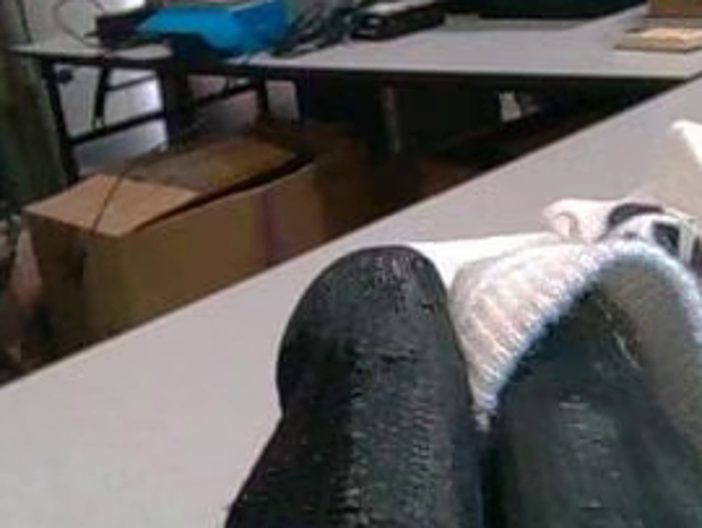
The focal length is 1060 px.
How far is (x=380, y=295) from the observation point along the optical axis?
0.264 ft

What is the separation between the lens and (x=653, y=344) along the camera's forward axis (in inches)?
3.20

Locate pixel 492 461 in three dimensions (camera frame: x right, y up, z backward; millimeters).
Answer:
(9, -13, -70)

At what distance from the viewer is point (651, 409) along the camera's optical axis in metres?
0.073

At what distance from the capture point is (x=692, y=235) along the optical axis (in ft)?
1.709

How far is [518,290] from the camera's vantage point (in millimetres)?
82

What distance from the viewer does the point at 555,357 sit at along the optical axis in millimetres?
76

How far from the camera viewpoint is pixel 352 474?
0.208 ft

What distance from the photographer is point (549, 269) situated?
0.083 metres

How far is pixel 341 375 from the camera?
0.071 meters
